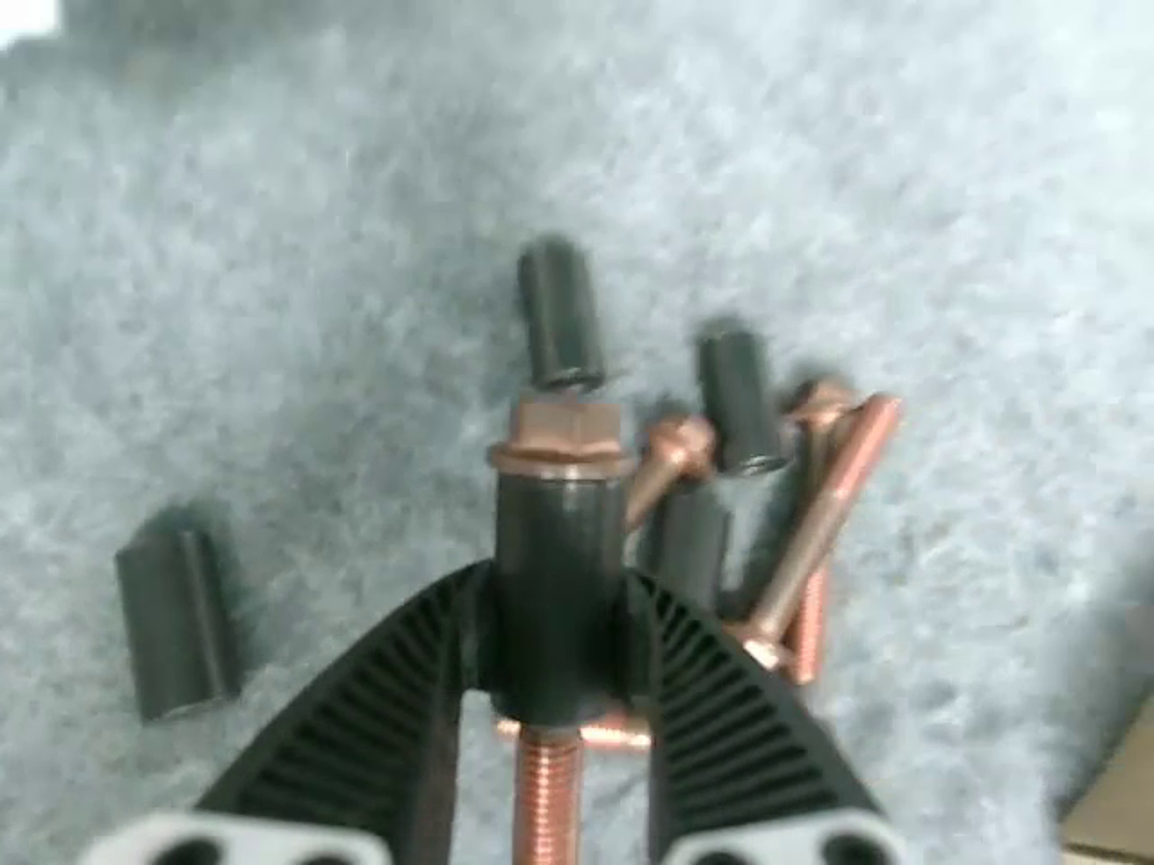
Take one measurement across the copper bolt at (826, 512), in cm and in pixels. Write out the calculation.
Real size ≈ 6.8 cm
Opposite edges: (761, 634), (888, 397)
Apparent size = √((888 − 761)² + (634 − 397)²) = 269 px
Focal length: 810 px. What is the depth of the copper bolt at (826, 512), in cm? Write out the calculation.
Depth = focal length × real size ÷ apparent size = 810 × 6.8 ÷ 269 = 20.5 cm
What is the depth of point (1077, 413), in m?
0.236
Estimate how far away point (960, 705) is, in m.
0.199
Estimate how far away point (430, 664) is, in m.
0.101
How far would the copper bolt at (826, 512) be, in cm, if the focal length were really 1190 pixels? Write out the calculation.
Depth = focal length × real size ÷ apparent size = 1190 × 6.8 ÷ 269 = 30.1 cm
